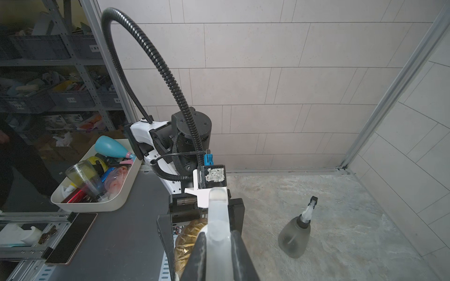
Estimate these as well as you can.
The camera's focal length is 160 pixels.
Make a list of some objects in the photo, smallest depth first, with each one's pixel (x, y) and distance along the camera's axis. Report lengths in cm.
- clear plastic bottle: [293, 239], 47.9 cm
- black smartphone: [63, 253], 51.5 cm
- white plastic bin: [115, 203], 60.9 cm
- pink plastic object: [113, 183], 64.4 cm
- blue plastic bottle: [105, 146], 74.2 cm
- metal shelving rack: [63, 24], 139.0 cm
- gray storage crate: [51, 47], 144.3 cm
- gray storage crate: [82, 98], 175.8 cm

